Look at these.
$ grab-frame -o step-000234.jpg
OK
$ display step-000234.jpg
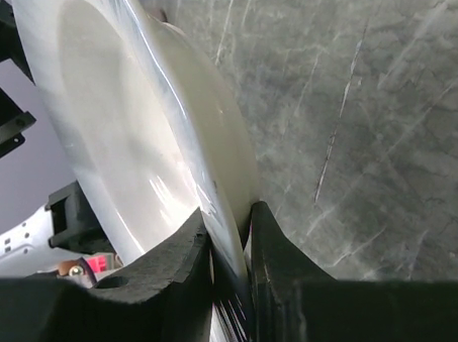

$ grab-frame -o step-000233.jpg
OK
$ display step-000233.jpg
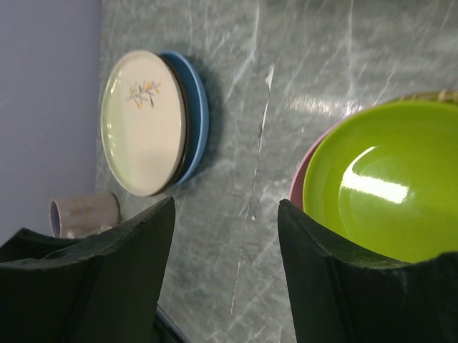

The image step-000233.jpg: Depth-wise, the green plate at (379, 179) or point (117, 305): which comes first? Point (117, 305).
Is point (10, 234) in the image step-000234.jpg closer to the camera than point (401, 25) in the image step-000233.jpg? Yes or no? No.
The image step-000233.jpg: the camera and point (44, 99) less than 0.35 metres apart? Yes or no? No.
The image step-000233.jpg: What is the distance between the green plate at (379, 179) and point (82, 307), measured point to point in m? About 0.207 metres.
